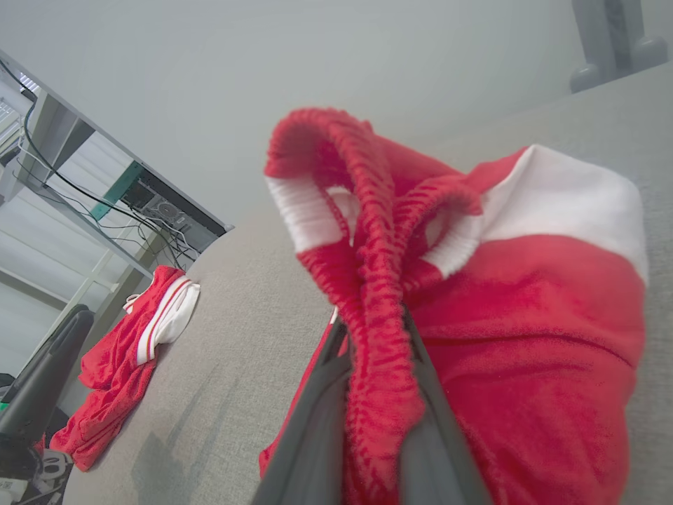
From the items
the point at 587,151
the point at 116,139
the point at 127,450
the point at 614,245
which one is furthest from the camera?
the point at 116,139

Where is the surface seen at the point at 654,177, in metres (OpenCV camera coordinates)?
(0.159, -0.038, 0.158)

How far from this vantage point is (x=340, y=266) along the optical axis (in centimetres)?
8.4

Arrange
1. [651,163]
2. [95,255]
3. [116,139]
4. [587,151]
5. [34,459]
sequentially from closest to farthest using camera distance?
[651,163]
[587,151]
[34,459]
[116,139]
[95,255]

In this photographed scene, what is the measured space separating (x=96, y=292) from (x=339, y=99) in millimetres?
2225

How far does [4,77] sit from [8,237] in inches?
53.39

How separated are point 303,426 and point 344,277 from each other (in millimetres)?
34

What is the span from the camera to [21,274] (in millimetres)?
2000

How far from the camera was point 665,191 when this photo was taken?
15.0 cm

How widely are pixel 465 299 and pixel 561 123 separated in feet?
0.655

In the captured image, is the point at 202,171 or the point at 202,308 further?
the point at 202,171

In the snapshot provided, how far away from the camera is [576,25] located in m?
0.423

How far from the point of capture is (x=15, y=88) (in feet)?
3.362

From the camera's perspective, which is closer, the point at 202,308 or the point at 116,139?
the point at 202,308

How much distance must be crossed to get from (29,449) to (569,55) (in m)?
0.697

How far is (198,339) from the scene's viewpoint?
0.393 meters

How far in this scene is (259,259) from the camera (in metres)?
0.425

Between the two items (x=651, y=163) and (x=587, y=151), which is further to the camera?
(x=587, y=151)

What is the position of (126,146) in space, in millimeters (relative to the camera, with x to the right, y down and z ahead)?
(-516, -260, 912)

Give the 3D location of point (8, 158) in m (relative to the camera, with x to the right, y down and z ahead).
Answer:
(-1.093, -0.313, 1.230)

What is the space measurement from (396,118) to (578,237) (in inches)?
22.16

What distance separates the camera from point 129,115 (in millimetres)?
828

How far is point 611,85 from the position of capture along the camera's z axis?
22.6 cm
